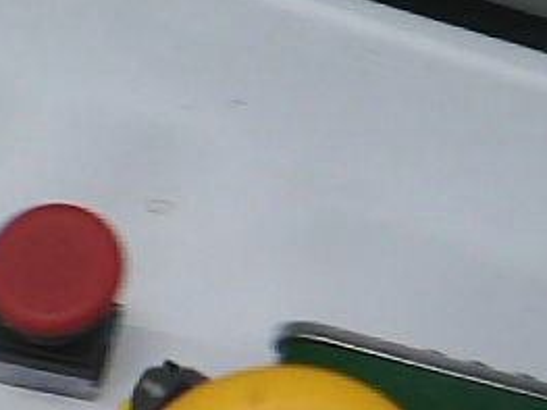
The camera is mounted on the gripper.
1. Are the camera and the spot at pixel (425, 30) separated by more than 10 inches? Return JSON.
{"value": true}
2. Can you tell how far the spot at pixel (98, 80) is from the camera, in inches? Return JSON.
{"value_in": 15.3}
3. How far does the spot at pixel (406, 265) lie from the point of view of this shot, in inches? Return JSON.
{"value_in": 14.8}
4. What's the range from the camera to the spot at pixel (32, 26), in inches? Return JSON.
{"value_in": 15.5}
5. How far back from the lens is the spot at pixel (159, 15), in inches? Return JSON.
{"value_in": 15.9}
